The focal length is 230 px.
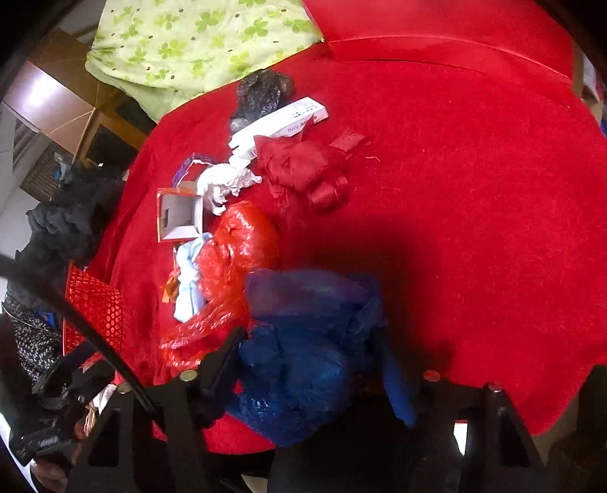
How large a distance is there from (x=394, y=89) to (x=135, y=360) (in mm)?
496

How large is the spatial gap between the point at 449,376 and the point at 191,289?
19.1cm

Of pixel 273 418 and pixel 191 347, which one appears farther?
pixel 191 347

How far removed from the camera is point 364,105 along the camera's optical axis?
0.194 meters

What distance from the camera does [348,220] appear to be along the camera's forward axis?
154 mm

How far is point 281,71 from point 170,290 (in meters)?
0.506

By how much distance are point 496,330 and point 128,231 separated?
74.0cm

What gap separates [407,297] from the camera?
11.8cm

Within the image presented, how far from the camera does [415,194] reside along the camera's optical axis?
136 millimetres

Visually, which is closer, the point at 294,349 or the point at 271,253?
the point at 294,349

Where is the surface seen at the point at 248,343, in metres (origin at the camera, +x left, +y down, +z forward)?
(0.026, 0.034, 0.097)

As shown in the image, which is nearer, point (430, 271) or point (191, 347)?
point (430, 271)

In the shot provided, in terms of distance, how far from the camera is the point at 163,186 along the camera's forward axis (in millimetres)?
443

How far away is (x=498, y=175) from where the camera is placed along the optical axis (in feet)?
0.357

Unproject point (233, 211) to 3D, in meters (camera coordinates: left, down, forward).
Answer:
(0.053, -0.039, 0.158)

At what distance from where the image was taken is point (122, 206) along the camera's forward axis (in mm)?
585

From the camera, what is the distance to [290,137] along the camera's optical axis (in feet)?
0.746

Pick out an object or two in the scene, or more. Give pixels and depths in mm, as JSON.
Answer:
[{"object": "blue bag", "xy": [304, 360], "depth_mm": 90}]
